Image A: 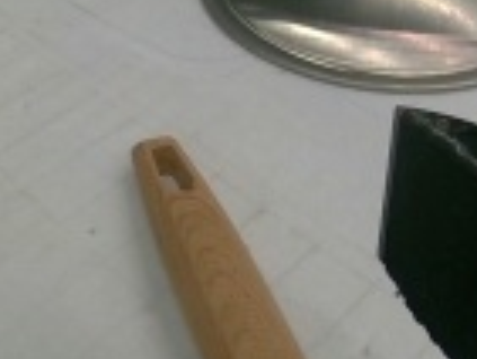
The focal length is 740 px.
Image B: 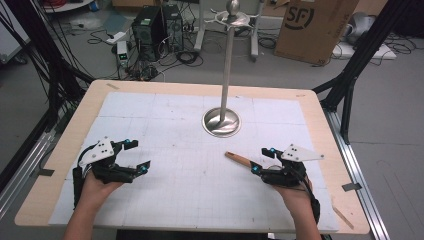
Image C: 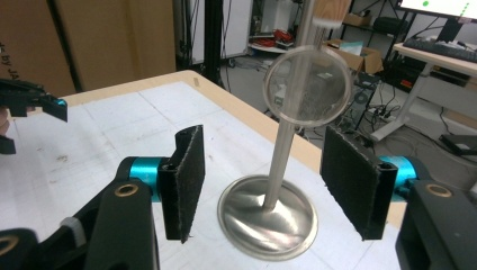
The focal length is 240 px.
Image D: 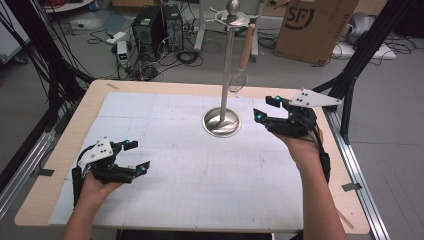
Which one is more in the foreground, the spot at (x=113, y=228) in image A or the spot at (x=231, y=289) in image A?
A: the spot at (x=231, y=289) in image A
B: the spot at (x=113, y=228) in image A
A
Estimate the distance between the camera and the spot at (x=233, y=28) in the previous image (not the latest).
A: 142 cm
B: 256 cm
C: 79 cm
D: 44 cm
B
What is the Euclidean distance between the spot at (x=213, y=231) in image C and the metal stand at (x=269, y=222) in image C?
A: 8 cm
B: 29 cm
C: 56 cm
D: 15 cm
A
